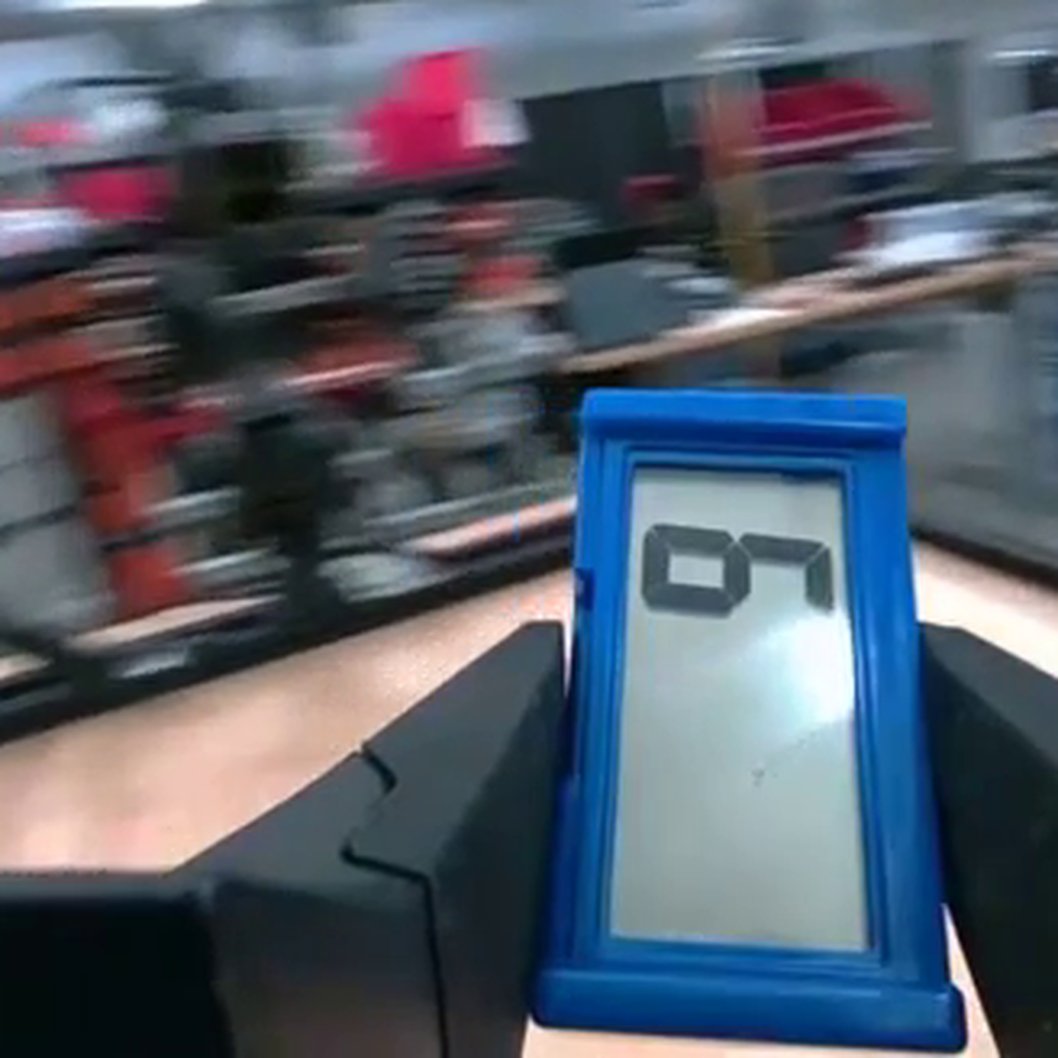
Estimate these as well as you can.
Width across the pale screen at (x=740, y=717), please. 2.1 cm.
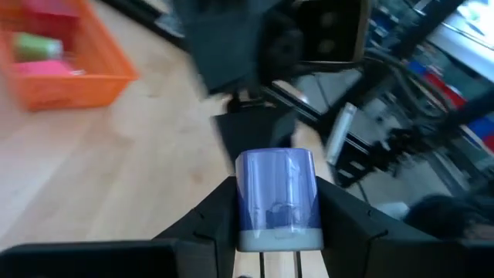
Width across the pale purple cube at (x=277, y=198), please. 2.7 cm.
